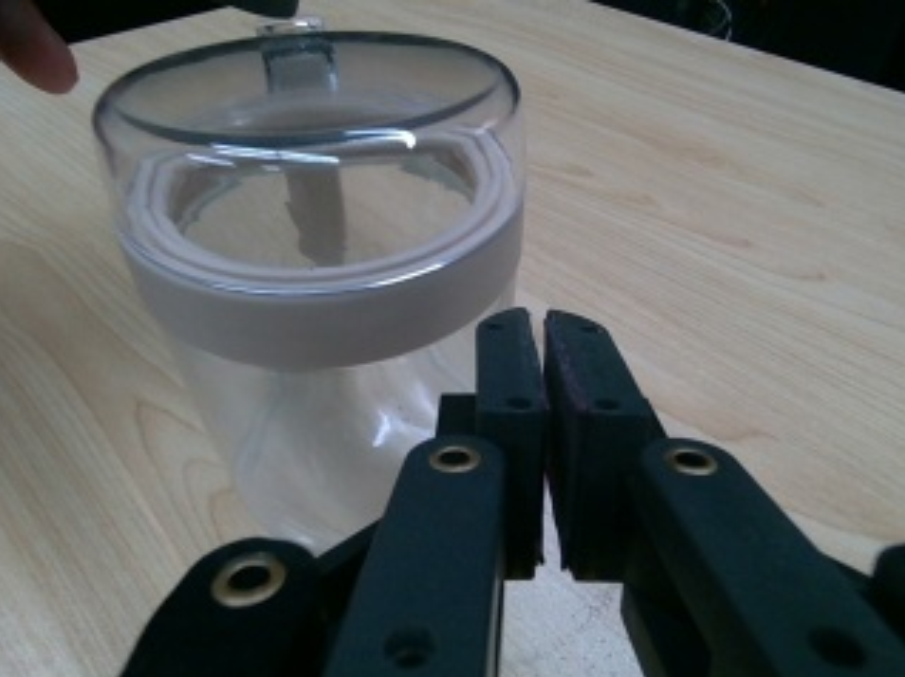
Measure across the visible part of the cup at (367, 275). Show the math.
Real span ≈ 6.7 cm
Opposite edges: (160, 321), (518, 242)
Span in pixels = sqrt((518 - 160)^2 + (321 - 242)^2) = 367 px
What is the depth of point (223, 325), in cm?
10.3
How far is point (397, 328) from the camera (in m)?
0.105
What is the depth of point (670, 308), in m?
0.237
